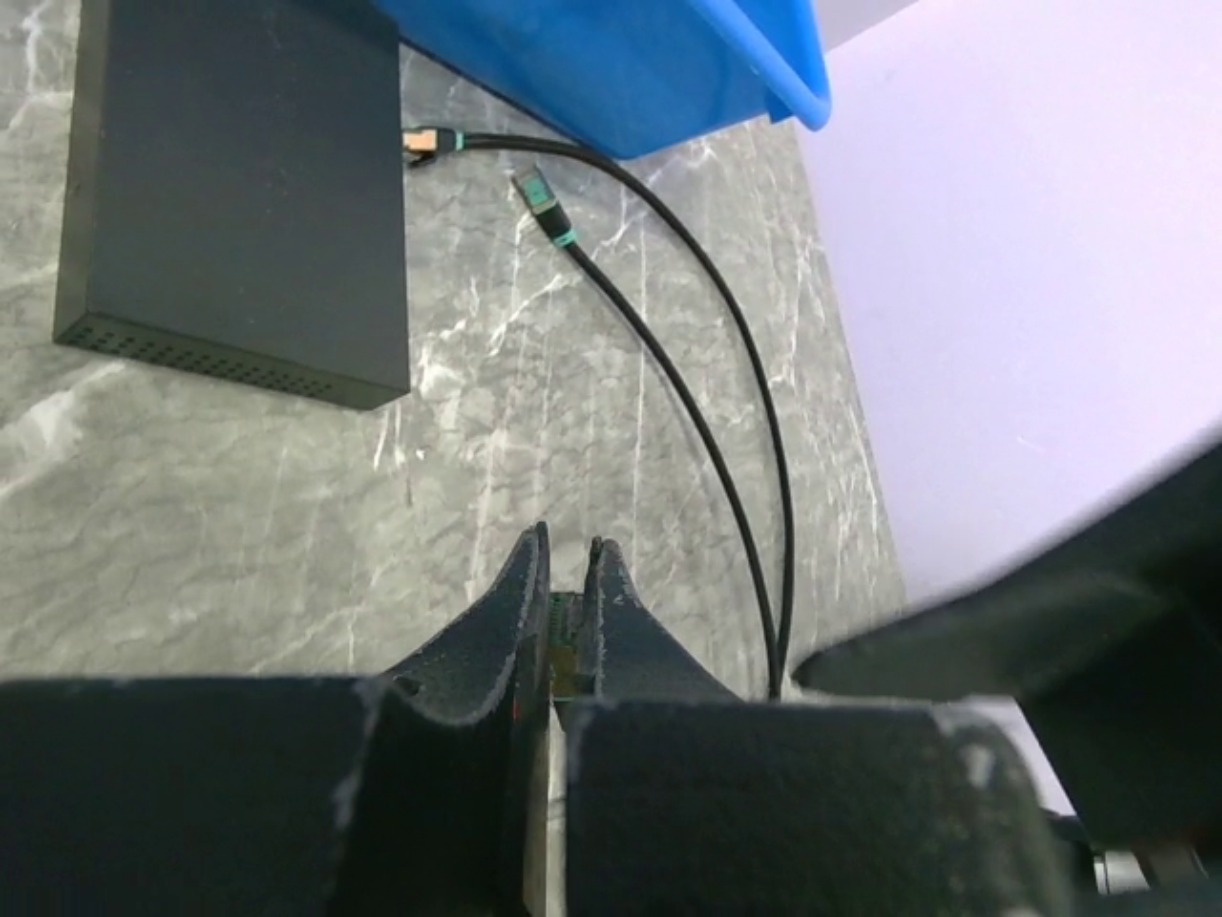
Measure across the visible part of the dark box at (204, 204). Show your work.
Real size ~ 10.4 cm
Edges: (65, 204), (401, 204)
Size in the image = 401 - 65 = 336 px
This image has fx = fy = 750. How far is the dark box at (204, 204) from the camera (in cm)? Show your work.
Depth = focal length * real size / size in the image = 750 * 10.4 / 336 = 23.2 cm
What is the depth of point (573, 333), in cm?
39.0
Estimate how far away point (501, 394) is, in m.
0.334
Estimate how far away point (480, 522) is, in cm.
30.7
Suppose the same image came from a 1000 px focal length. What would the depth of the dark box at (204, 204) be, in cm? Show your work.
Depth = focal length * real size / size in the image = 1000 * 10.4 / 336 = 31.0 cm
